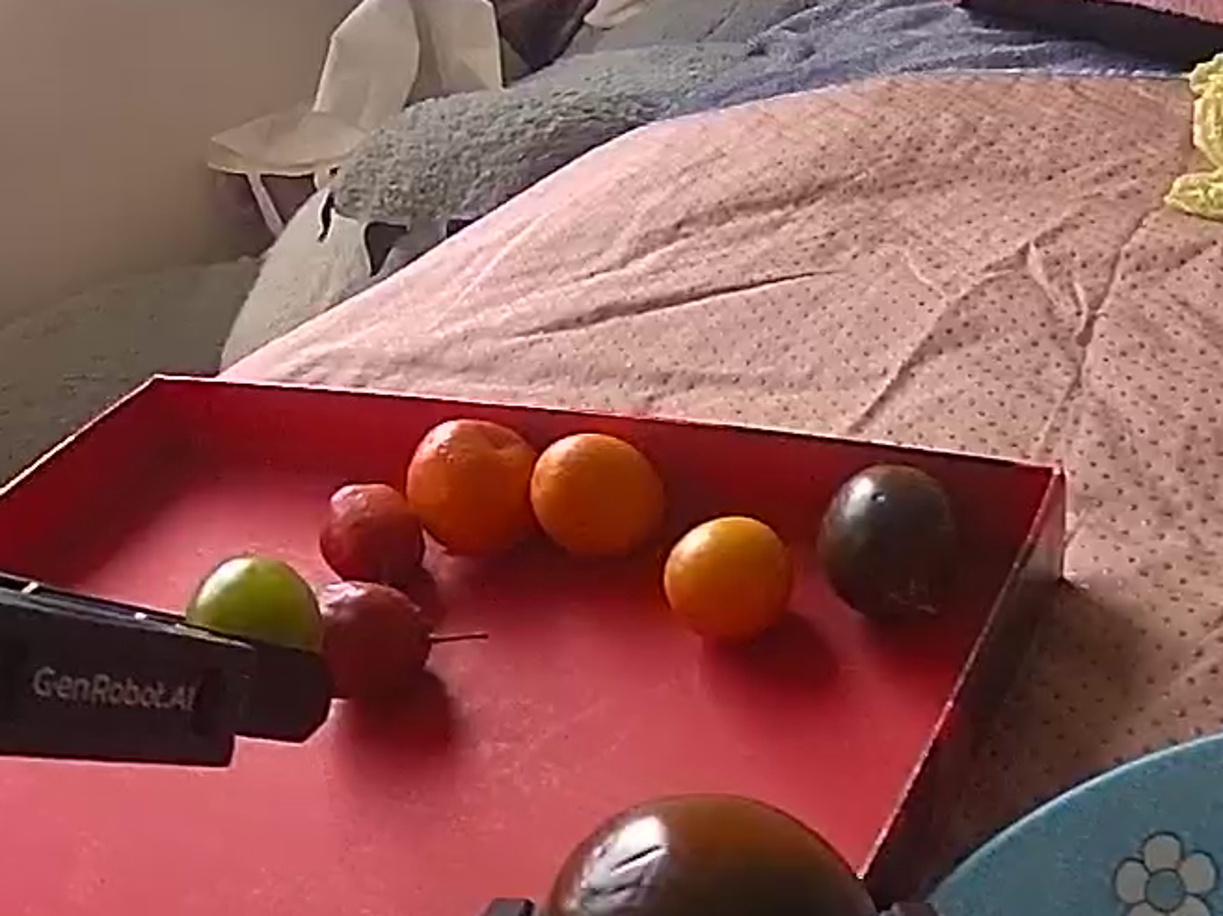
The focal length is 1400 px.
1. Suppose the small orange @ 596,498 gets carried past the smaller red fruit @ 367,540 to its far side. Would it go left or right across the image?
Left.
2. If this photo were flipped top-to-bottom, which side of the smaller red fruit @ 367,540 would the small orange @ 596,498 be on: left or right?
Right.
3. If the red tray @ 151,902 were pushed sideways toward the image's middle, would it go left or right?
Right.
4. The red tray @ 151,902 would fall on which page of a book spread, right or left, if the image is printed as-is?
Left.
